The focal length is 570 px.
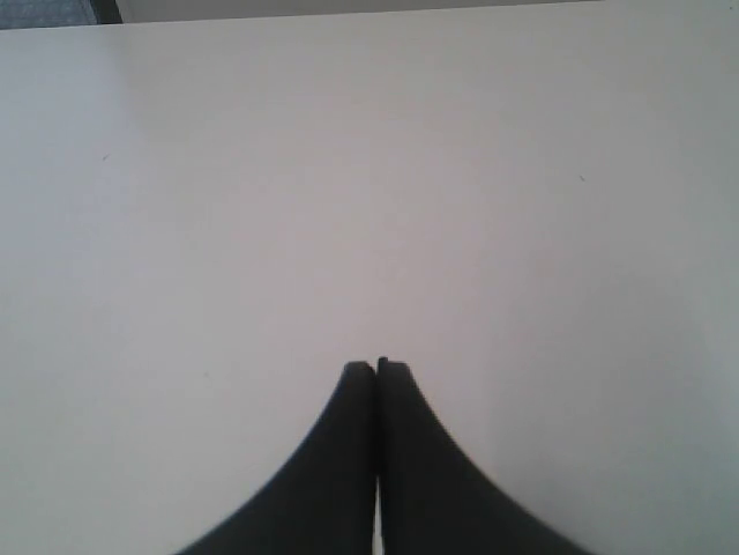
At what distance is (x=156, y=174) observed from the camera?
0.432 metres

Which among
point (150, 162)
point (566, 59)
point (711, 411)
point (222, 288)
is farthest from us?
point (566, 59)

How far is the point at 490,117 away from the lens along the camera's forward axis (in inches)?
18.64

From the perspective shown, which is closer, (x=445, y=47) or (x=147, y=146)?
(x=147, y=146)

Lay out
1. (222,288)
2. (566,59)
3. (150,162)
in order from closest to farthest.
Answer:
(222,288), (150,162), (566,59)

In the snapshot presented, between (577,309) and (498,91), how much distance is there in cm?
26.2

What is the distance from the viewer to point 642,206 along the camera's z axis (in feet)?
1.221

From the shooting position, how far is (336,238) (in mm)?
365

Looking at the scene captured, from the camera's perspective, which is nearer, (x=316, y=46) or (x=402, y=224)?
(x=402, y=224)

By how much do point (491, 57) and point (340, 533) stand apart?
1.831 ft

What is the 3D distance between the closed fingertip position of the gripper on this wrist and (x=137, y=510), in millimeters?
169

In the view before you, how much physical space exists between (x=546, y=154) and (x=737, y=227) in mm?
132

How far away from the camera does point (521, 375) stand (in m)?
0.277

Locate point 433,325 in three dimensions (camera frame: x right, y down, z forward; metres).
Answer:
(0.035, 0.039, 0.304)

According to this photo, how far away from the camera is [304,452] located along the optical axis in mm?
80

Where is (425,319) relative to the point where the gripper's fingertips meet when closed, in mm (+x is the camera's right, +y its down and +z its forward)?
(30, 5, 189)

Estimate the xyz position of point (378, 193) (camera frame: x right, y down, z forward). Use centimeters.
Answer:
(0.8, -4.1, 40.1)

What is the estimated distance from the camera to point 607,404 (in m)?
0.263

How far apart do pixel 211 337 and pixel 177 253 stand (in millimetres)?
79

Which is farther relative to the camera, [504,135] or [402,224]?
[504,135]

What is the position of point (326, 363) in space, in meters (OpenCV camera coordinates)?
(-0.021, 0.057, 0.289)

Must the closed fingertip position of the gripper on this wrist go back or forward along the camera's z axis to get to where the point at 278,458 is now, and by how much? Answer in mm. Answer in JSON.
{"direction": "forward", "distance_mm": 131}

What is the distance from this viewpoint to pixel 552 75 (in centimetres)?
52.0

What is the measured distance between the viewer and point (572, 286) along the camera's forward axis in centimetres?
32.1

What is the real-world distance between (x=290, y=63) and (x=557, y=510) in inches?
19.08

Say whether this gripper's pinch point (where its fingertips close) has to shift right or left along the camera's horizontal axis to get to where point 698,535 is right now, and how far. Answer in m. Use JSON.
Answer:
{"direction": "right", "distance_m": 0.124}

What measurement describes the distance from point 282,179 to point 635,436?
28.1cm
